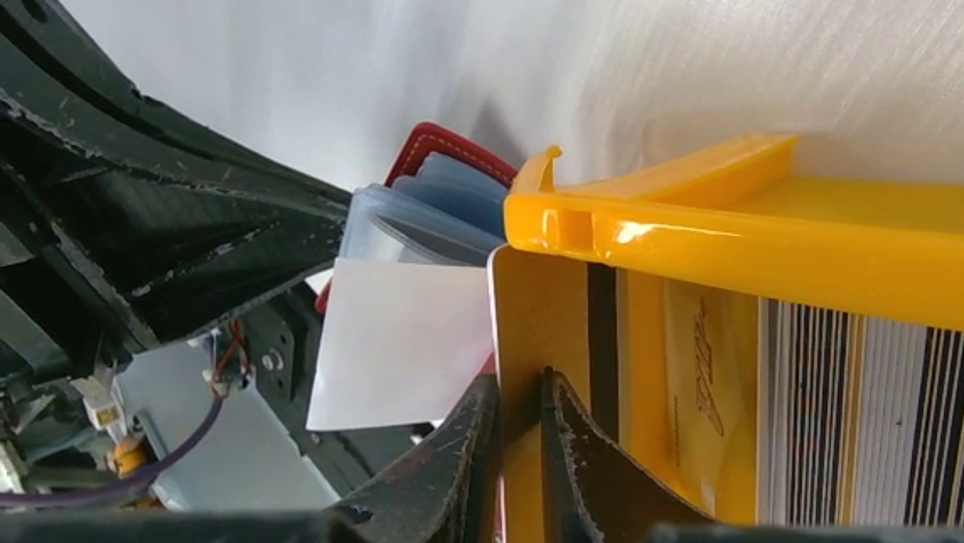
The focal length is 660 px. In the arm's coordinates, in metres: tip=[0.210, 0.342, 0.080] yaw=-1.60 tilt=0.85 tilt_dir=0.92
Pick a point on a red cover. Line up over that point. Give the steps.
Red cover: pixel (428, 137)
Where the gripper would land: (593, 345)
Error right in the picture ≈ -0.086 m
Error up in the picture ≈ 0.038 m
Picture right, in the arm's axes = (cos(yaw), sin(yaw)) = (cos(-1.60), sin(-1.60)) = (-0.029, -1.000)
Picture up, in the arm's axes = (-sin(yaw), cos(yaw)) = (1.000, -0.029)
Move = error right × picture right + error up × picture up = -0.086 × (-0.029, -1.000) + 0.038 × (1.000, -0.029) = (0.040, 0.085) m
Target = tip + move = (0.210, 0.342) + (0.040, 0.085) = (0.250, 0.427) m
Length of the move = √(0.040² + 0.085²) = 0.094 m
Lined up already (within 0.02 m)? 0.094 ≥ 0.02, so no
